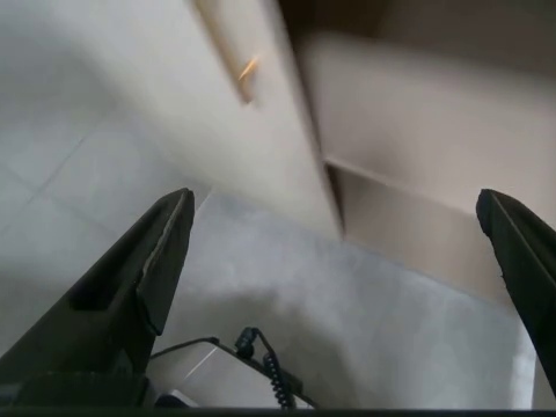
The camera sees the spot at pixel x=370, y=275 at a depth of 0.82 m.
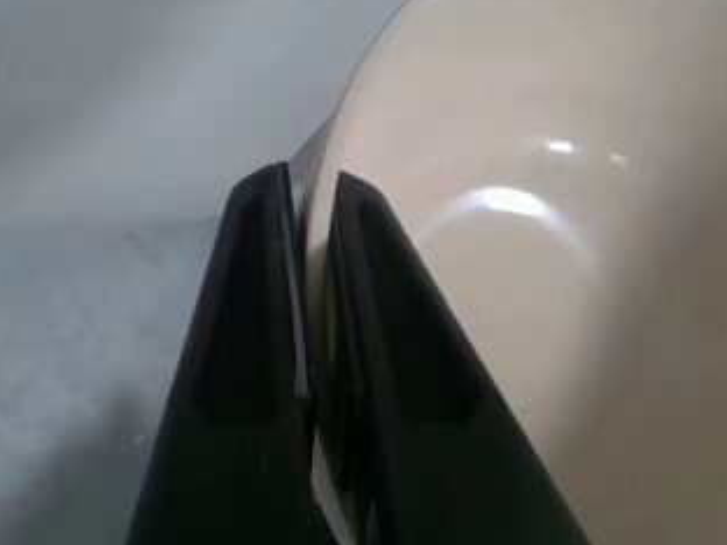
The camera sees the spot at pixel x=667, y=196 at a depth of 0.18 m.
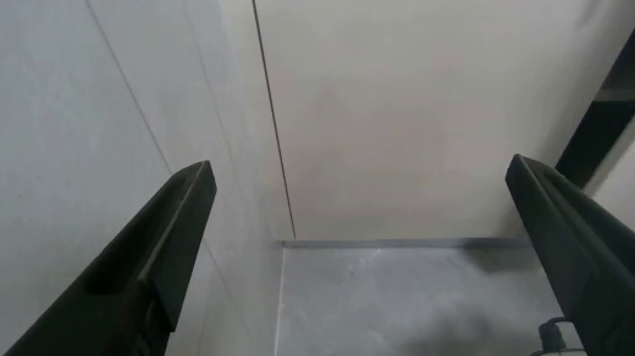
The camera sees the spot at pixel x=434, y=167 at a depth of 0.57 m.
